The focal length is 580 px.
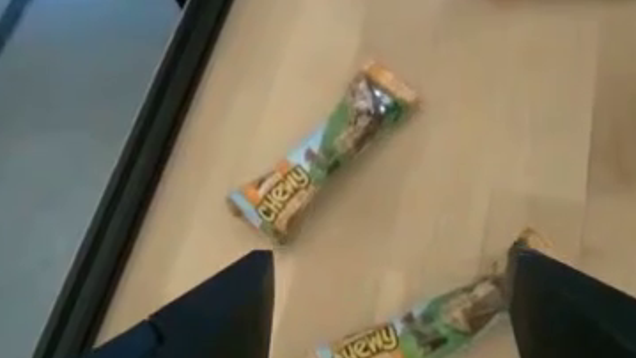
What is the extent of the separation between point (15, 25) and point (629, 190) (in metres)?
1.901

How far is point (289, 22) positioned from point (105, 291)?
209mm

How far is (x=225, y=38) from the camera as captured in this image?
0.396 m

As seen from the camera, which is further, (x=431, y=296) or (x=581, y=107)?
(x=581, y=107)

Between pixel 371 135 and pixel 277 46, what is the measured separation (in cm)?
10.3

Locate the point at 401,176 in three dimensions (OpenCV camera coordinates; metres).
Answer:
(0.047, -0.002, 0.324)

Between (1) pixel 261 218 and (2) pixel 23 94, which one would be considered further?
(2) pixel 23 94

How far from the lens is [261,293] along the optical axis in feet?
0.300

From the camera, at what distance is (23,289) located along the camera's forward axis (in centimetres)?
133.9

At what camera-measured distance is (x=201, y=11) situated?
1.301 feet

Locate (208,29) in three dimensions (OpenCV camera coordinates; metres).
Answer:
(-0.075, -0.102, 0.392)

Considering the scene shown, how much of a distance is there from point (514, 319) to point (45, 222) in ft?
4.883

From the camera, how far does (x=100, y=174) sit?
1.436 meters

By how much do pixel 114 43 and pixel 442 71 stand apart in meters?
1.480

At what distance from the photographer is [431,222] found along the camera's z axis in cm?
30.8

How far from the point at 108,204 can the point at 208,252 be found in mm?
66

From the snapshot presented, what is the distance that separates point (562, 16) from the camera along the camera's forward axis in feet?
1.144

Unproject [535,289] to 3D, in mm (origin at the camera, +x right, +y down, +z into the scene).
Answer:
(35, 18, 92)

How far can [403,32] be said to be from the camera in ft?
1.207

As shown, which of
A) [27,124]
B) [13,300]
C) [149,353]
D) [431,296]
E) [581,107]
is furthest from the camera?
[27,124]

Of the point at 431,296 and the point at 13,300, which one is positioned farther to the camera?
the point at 13,300

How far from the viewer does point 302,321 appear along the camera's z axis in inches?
11.76

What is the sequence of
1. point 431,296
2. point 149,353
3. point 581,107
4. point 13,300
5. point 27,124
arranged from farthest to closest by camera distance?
point 27,124 > point 13,300 > point 581,107 > point 431,296 > point 149,353
